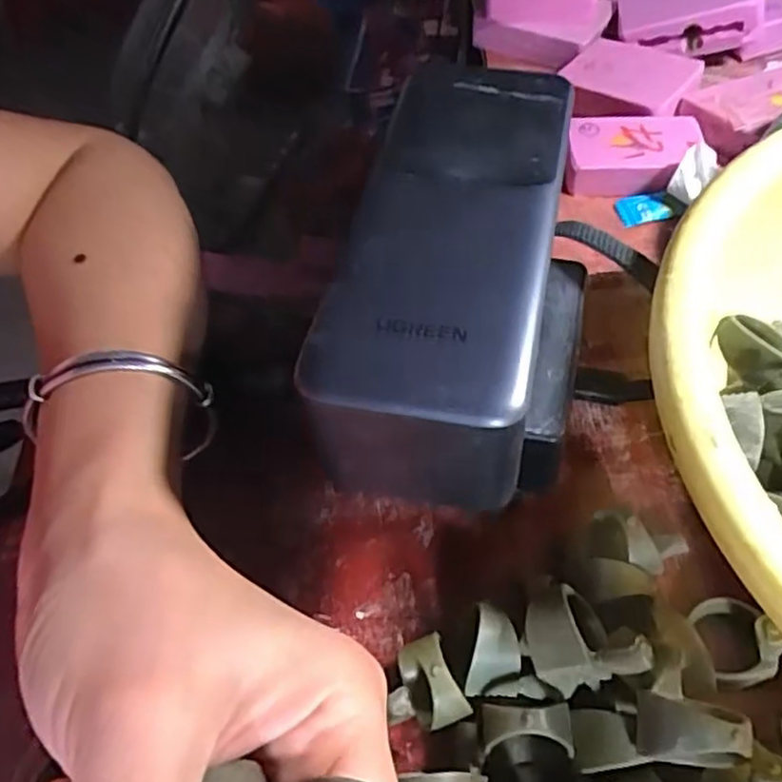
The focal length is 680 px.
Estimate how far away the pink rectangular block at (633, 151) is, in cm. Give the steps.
Opposite edges: (568, 142), (703, 140)
True span ≈ 7.0 cm
Apparent span = √((703 - 568)² + (142 - 140)²) = 135 px
Distance = focal length · true span / apparent span = 680 · 7.0 / 135 = 35.3 cm
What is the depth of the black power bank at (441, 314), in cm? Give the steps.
Opposite edges: (469, 65), (416, 502)
True span ≈ 12.6 cm
Apparent span = √((469 - 416)² + (502 - 65)²) = 440 px
Distance = focal length · true span / apparent span = 680 · 12.6 / 440 = 19.5 cm
